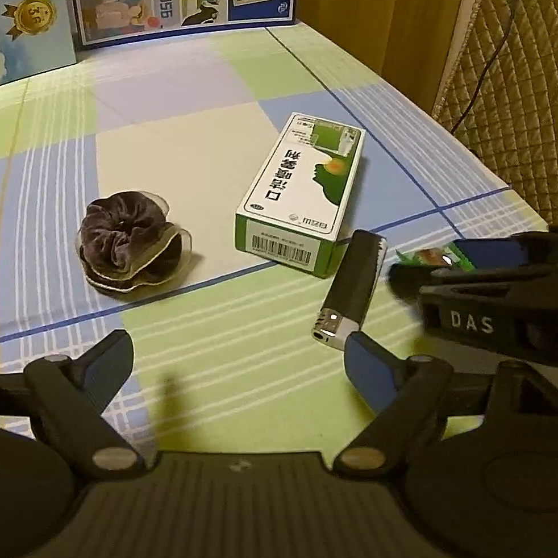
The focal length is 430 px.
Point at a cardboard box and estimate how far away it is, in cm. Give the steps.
Pixel: (290, 216)
Opposite edges: (257, 175), (347, 205)
Size in the image = sqrt((347 - 257)^2 + (205 - 175)^2) = 95 px
True size: about 5.5 cm
Distance from the camera = focal length * true size / size in the image = 430 * 5.5 / 95 = 24.9 cm
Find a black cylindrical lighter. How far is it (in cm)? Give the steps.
Pixel: (346, 303)
Opposite edges: (332, 282), (371, 297)
Size in the image = sqrt((371 - 332)^2 + (297 - 282)^2) = 42 px
True size: about 2.3 cm
Distance from the camera = focal length * true size / size in the image = 430 * 2.3 / 42 = 23.5 cm
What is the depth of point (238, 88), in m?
0.385
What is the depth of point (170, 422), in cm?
17.9
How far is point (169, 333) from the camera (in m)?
0.212
